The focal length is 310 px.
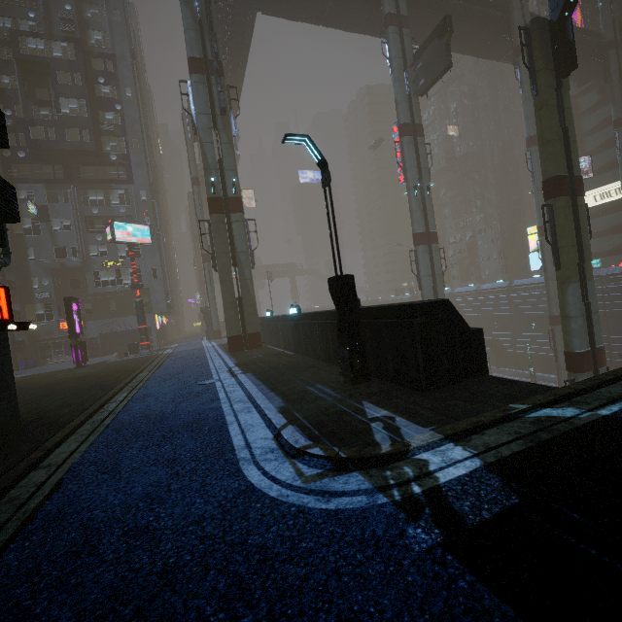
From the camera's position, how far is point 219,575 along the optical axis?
2746mm

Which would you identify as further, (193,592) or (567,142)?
(567,142)

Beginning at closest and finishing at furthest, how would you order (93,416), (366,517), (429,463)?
(366,517) < (429,463) < (93,416)

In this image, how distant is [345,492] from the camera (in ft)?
12.1

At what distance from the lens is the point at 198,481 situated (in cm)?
443

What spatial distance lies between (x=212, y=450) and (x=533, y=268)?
3816 centimetres

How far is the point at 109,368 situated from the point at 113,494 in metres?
19.2

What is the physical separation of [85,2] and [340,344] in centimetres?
5126

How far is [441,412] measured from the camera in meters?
5.69

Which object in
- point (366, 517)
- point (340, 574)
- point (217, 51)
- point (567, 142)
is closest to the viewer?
point (340, 574)

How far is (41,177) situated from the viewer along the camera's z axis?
33656 millimetres

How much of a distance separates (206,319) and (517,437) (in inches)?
1407

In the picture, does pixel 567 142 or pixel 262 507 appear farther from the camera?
pixel 567 142

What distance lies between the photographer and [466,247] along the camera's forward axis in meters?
72.1

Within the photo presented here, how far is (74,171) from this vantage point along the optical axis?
3388 cm

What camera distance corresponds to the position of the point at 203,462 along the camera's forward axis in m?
5.02

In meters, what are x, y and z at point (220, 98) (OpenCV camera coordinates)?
(-5.74, -13.41, 19.64)

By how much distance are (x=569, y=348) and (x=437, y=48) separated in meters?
22.7

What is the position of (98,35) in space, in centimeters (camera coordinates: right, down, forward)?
(-2405, -3120, 3522)

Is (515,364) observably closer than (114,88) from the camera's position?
No

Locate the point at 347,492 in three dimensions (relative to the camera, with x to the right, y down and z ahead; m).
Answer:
(0.43, 2.15, 3.70)

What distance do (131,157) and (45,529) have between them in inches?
1644

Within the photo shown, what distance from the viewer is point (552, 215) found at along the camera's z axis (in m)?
15.9
